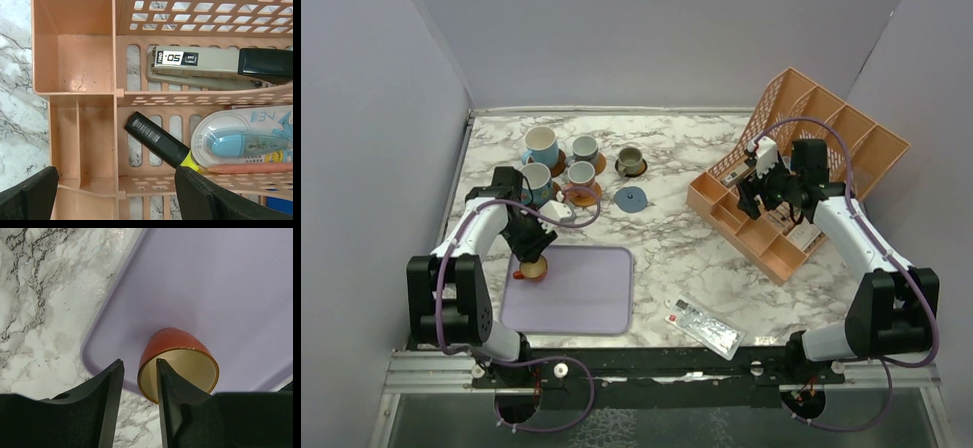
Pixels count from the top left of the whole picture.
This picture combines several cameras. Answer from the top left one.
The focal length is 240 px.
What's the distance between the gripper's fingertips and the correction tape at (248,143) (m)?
My estimate: 0.170 m.
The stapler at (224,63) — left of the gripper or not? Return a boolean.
false
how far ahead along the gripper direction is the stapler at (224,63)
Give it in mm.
Still 123 mm.
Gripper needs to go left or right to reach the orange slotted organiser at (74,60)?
Left, no doubt.
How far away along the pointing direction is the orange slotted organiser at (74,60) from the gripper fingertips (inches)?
Around 6.3 in forward.
